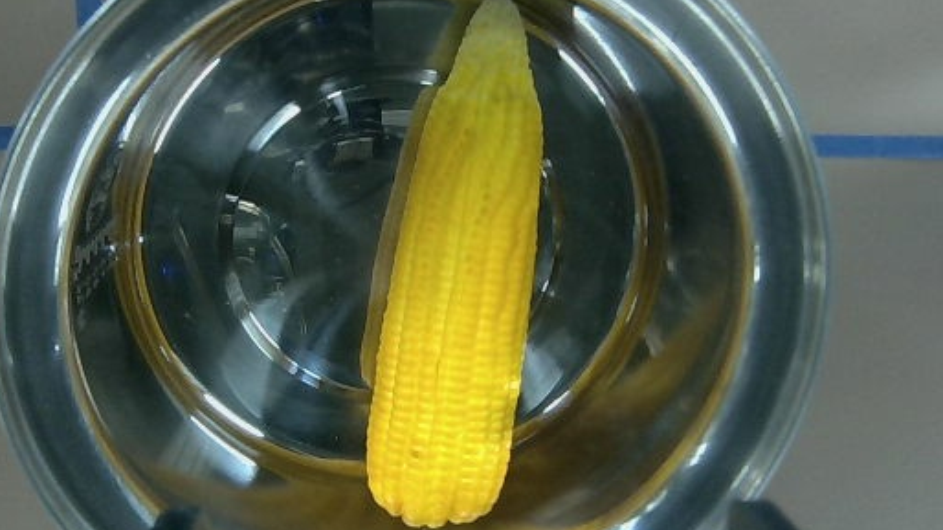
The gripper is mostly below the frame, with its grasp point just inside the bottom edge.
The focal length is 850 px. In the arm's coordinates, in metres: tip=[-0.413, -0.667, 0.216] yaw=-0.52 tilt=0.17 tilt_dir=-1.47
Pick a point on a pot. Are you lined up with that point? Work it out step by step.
Pot: pixel (208, 143)
Going straight down, the gripper lands at: (390, 294)
Gap right in the image ~ -0.063 m
Gap up in the image ~ 0.047 m
Image right, in the arm's axes = (cos(yaw), sin(yaw)) = (cos(-0.52), sin(-0.52)) = (0.868, -0.497)
Image up, in the arm's axes = (-sin(yaw), cos(yaw)) = (0.497, 0.868)
Move = gap right * image right + gap up * image up = -0.063 * (0.868, -0.497) + 0.047 * (0.497, 0.868) = (-0.031, 0.072) m
New position = tip + move = (-0.413, -0.667) + (-0.031, 0.072) = (-0.444, -0.595) m
Distance to move = sqrt((-0.031)**2 + 0.072**2) = 0.078 m
Lined up (within 0.02 m)? 0.078 >= 0.02, so no
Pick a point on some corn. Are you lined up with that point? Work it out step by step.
Corn: pixel (452, 336)
Going straight down, the gripper lands at: (390, 294)
Gap right in the image ~ 0.018 m
Gap up in the image ~ -0.010 m
Image right, in the arm's axes = (cos(yaw), sin(yaw)) = (cos(-0.52), sin(-0.52)) = (0.868, -0.497)
Image up, in the arm's axes = (-sin(yaw), cos(yaw)) = (0.497, 0.868)
Move = gap right * image right + gap up * image up = 0.018 * (0.868, -0.497) + (-0.010) * (0.497, 0.868) = (0.011, -0.018) m
New position = tip + move = (-0.413, -0.667) + (0.011, -0.018) = (-0.402, -0.685) m
Distance to move = sqrt(0.011**2 + (-0.018)**2) = 0.021 m
Lined up (within 0.02 m)? 0.021 >= 0.02, so no
